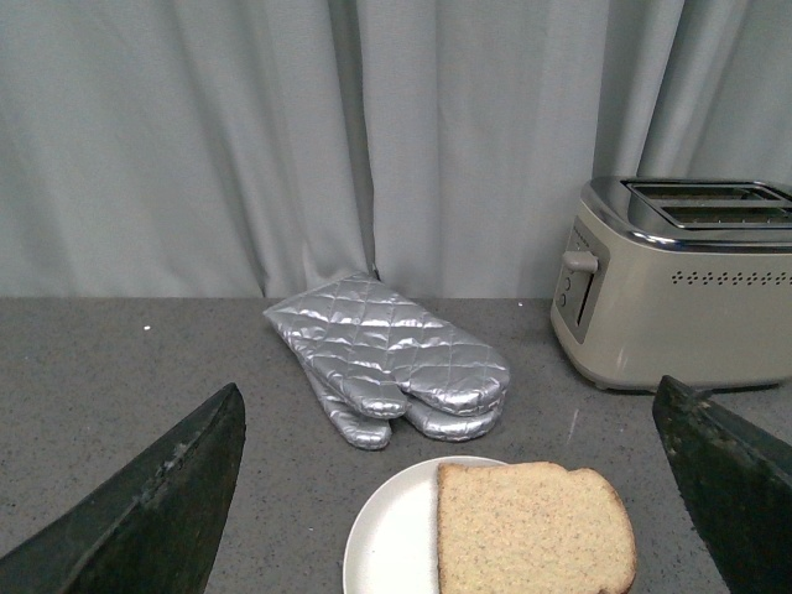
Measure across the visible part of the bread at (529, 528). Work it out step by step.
True span ≈ 14.1 cm
Opposite edges: (438, 528), (630, 528)
Apparent span = 630 − 438 = 192 px
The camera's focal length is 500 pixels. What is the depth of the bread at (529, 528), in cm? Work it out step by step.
Distance = focal length × true span / apparent span = 500 × 14.1 / 192 = 36.7 cm
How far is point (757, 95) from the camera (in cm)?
57.5
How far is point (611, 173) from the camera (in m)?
0.584
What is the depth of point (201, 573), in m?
0.082
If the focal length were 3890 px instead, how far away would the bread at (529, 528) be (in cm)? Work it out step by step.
Distance = focal length × true span / apparent span = 3890 × 14.1 / 192 = 285.7 cm
